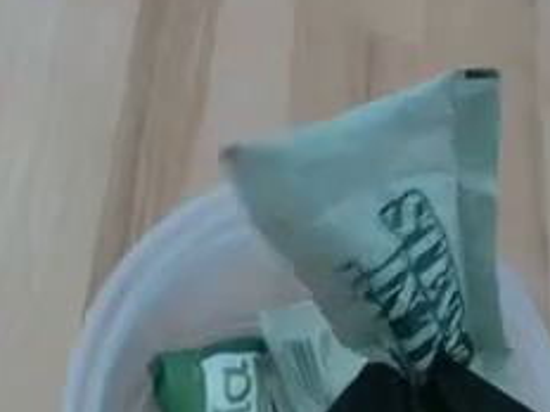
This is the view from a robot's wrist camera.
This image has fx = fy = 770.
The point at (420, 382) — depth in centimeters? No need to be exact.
10
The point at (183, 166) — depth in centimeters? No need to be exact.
21
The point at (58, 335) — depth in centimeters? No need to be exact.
18
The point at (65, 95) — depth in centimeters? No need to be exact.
21
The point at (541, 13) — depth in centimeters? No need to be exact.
28
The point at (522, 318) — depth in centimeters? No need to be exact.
22
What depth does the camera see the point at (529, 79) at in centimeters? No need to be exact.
27
